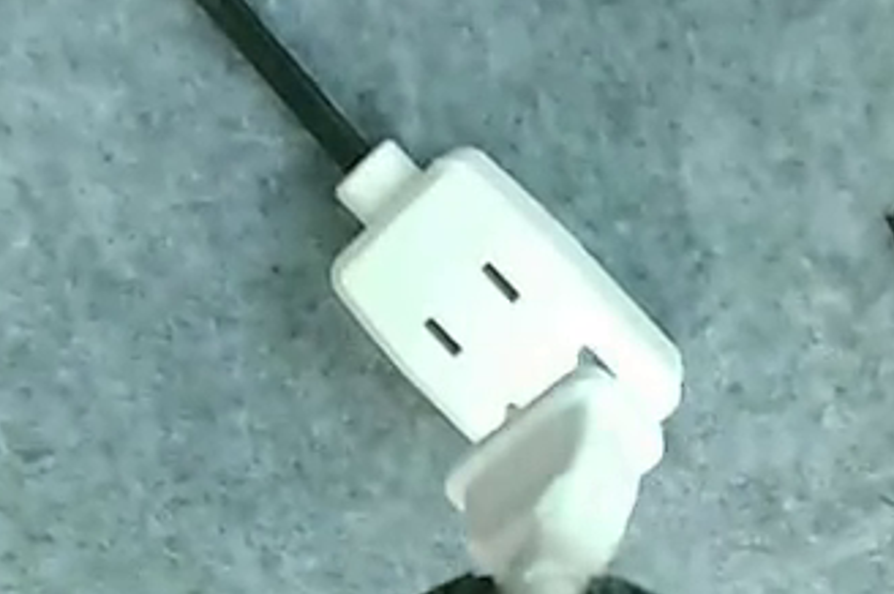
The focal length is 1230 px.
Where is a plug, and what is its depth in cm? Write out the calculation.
Location: (472, 290)
Endpoints: (417, 386), (569, 234)
Size in the image = √((569 - 417)² + (386 - 234)²) = 215 px
Physical size ≈ 3.1 cm
Depth = focal length · physical size / size in the image = 1230 · 3.1 / 215 = 17.7 cm
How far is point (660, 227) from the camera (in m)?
0.189
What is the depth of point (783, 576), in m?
0.211
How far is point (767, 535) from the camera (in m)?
0.208
